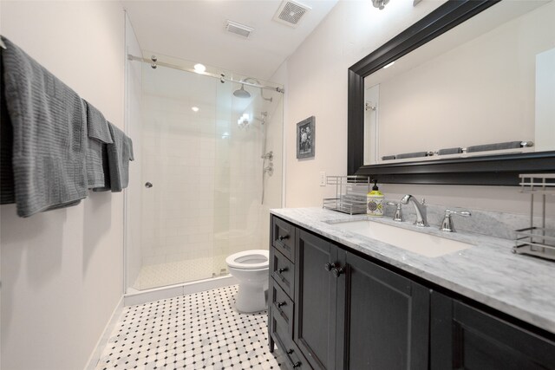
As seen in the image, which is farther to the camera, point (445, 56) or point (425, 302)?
point (445, 56)

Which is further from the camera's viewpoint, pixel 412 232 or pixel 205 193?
pixel 205 193

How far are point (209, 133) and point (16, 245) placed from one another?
2066mm

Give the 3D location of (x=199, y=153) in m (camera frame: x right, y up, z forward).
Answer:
(-0.95, 0.38, 2.55)

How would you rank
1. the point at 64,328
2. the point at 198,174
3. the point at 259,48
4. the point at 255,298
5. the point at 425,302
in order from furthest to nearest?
1. the point at 198,174
2. the point at 259,48
3. the point at 255,298
4. the point at 64,328
5. the point at 425,302

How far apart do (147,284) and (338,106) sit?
228 centimetres

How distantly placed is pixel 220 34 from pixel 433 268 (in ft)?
7.61

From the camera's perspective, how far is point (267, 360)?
125 centimetres

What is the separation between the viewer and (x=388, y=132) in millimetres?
1214

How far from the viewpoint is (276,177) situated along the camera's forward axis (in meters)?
2.51

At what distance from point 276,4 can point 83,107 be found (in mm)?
1519

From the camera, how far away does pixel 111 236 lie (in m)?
1.50

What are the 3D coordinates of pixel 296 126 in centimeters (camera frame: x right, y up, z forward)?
(19, 61, 218)

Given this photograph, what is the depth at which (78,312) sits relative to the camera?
1.04 m

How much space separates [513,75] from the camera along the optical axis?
75 centimetres

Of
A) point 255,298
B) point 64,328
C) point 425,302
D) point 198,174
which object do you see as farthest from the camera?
point 198,174

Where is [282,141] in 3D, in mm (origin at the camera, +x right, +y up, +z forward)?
(55, 501, 2434)

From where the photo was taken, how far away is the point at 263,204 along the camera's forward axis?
8.73 feet

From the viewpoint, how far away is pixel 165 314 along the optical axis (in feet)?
5.51

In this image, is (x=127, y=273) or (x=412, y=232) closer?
(x=412, y=232)

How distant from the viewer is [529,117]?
0.72m

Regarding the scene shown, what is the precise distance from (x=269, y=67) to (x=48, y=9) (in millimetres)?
2022

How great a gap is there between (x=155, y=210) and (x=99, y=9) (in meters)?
1.72
